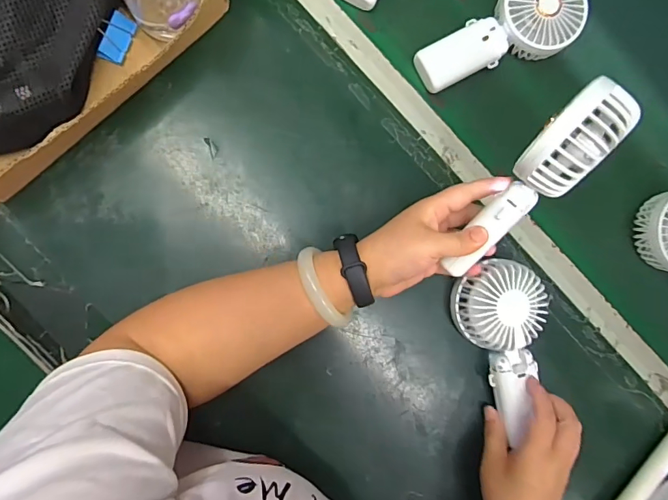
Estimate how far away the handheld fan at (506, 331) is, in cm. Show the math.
Opposite edges: (456, 280), (525, 434)
Real span ≈ 16.3 cm
Apparent span = √((525 - 456)² + (434 - 280)²) = 169 px
Focal length ≈ 440 px
Distance from the camera = focal length · real span / apparent span = 440 · 16.3 / 169 = 42.4 cm
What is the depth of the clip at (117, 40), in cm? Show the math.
Opposite edges: (124, 13), (106, 60)
Real span ≈ 4.6 cm
Apparent span = √((124 - 106)² + (60 - 13)²) = 50 px
Distance from the camera = focal length · real span / apparent span = 440 · 4.6 / 50 = 40.5 cm
